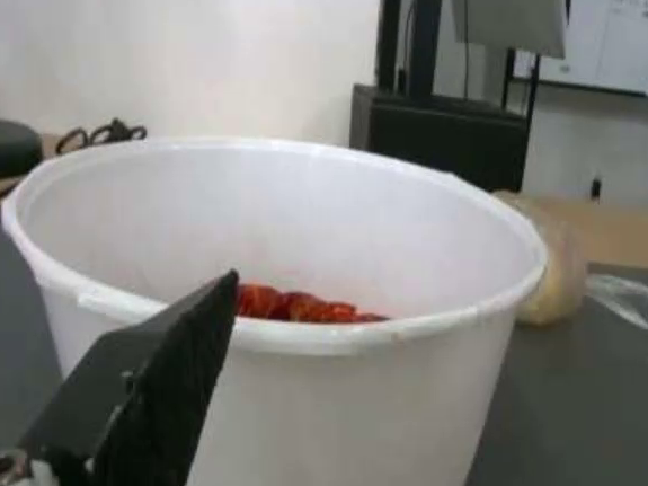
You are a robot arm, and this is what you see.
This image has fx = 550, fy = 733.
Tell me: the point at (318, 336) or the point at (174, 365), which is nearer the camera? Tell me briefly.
Looks like the point at (174, 365).
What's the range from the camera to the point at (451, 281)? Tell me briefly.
That's 0.305 m.
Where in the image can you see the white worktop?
I don't see the white worktop anywhere in the frame.
